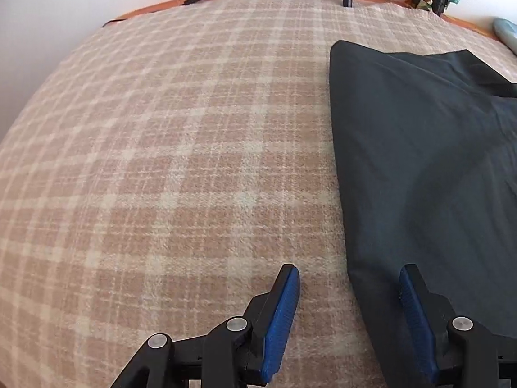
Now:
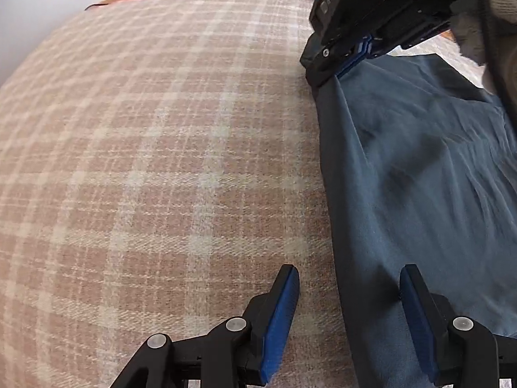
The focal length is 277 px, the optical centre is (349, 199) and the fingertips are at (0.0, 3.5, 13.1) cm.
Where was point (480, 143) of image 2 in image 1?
out of view
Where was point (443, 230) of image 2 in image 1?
[484, 241]
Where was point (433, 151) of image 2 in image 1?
[470, 154]
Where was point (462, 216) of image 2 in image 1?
[503, 224]
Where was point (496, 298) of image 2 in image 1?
out of view
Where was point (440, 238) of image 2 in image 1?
[480, 249]
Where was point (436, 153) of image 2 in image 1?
[475, 156]
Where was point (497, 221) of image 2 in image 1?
out of view
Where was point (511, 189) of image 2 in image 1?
out of view
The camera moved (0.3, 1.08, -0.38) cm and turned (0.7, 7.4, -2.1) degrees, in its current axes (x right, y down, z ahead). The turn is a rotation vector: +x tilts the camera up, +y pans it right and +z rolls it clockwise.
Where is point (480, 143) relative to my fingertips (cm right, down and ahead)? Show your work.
Match in image 1: out of view, so can't triangulate
Depth by eye ≈ 22.7 cm
Right of the camera ≈ 11.9 cm
Down from the camera ≈ -5.1 cm
Offset = (right, down, depth) - fingertips = (11.9, -5.1, 22.7) - (0.0, 3.5, 13.1) = (11.9, -8.6, 9.6) cm
Is that point where the fingertips would close? no
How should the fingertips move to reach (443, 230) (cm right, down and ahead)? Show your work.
Match in image 1: (484, 241)
Lens distortion: too large to triangulate
Depth by eye ≈ 16.4 cm
Right of the camera ≈ 5.8 cm
Down from the camera ≈ 2.0 cm
Offset = (right, down, depth) - fingertips = (5.8, 2.0, 16.4) - (0.0, 3.5, 13.1) = (5.8, -1.5, 3.3) cm
Is that point where the fingertips would close? no
